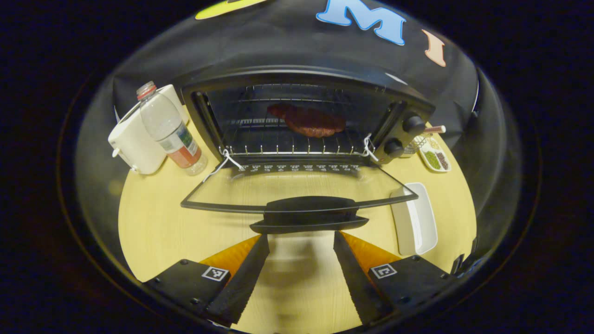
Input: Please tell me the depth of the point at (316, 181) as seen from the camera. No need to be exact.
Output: 10 inches from the camera.
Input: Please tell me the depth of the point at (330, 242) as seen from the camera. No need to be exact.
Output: 8 inches from the camera.
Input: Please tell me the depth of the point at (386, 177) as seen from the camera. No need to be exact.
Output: 10 inches from the camera.
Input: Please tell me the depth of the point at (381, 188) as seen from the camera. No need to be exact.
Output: 10 inches from the camera.
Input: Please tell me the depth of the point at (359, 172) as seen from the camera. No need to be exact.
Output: 10 inches from the camera.
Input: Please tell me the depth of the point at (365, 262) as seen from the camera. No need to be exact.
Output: 3 inches from the camera.
